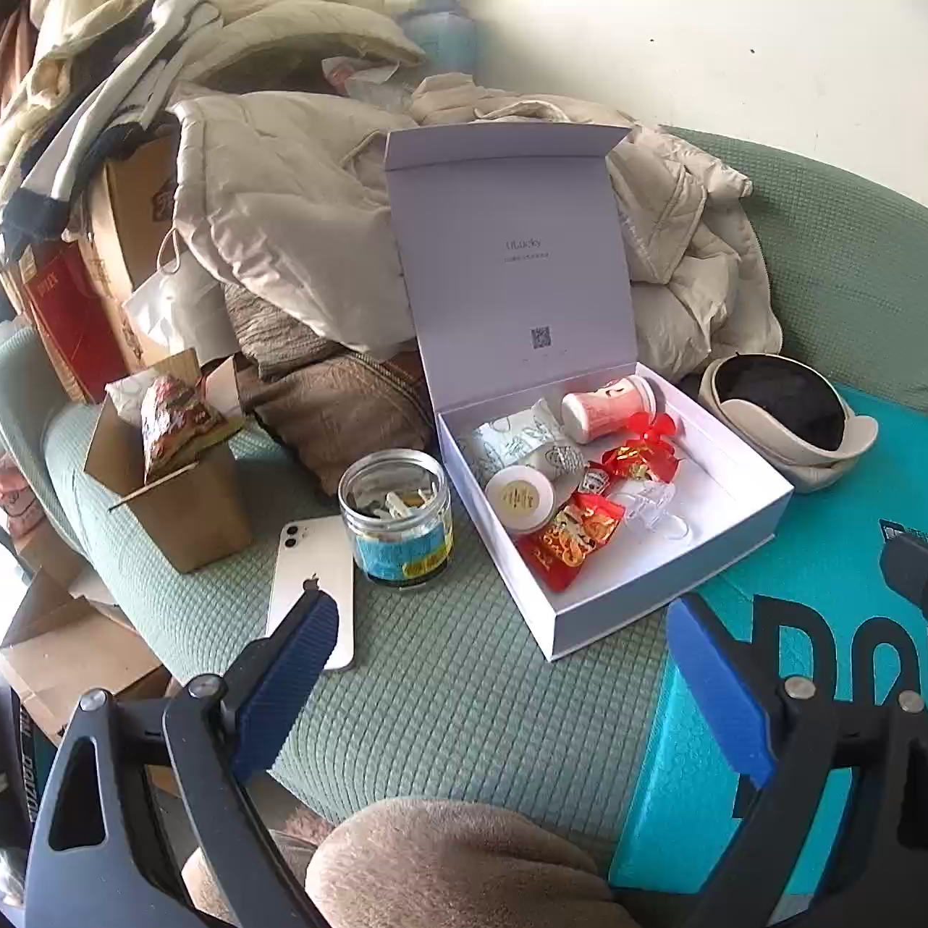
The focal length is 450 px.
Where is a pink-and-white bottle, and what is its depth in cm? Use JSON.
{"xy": [609, 407], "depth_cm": 40.9}
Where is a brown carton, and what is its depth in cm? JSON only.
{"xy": [171, 493], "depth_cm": 26.9}
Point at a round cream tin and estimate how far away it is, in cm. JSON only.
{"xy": [519, 496], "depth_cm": 33.9}
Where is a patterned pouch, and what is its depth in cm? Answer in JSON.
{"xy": [519, 442], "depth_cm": 37.2}
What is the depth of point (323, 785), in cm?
20.7
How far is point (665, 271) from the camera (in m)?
0.471
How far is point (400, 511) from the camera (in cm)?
32.7
